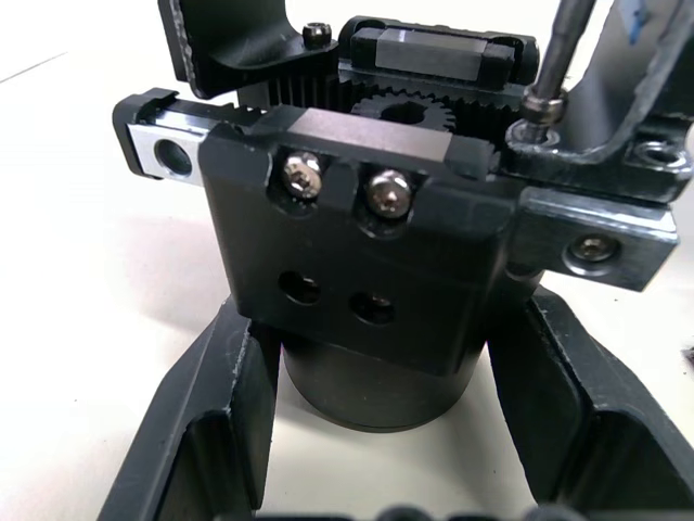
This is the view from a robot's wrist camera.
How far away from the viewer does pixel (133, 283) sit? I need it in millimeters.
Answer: 120 mm
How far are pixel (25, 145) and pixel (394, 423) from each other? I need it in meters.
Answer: 0.185 m
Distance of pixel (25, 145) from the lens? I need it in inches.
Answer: 6.9 in
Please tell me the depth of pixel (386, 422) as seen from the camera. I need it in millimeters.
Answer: 83 mm
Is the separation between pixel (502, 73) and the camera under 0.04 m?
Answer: No
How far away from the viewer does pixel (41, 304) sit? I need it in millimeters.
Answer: 114 mm
